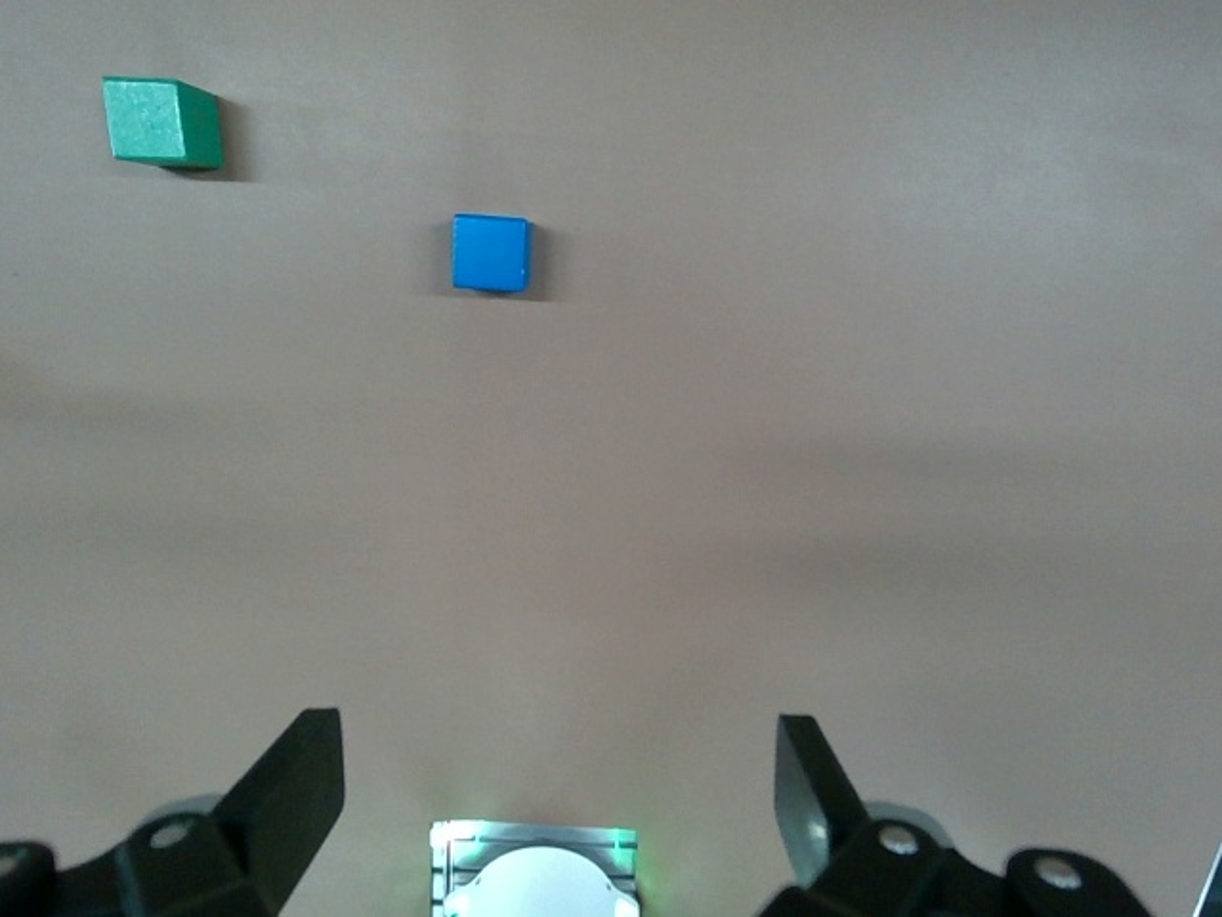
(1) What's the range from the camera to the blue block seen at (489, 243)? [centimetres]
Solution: 50.0 centimetres.
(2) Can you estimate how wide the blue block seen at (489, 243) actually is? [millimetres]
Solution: About 51 millimetres.
